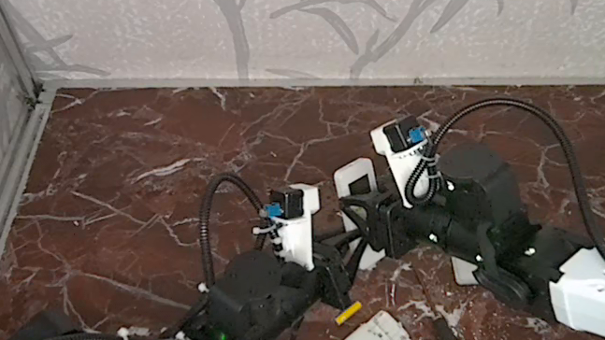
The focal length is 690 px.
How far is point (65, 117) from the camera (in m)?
1.215
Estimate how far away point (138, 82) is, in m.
1.276
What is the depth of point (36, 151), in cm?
116.2
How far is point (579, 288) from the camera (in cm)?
58.3
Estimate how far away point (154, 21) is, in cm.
118.8
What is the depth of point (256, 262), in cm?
69.2
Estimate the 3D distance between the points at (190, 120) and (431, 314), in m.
0.535
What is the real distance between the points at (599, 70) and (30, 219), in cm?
102.8
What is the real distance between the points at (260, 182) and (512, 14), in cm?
52.0
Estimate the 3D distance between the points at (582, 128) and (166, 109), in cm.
72.6
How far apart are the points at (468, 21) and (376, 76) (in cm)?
19.6
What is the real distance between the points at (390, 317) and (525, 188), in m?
0.329
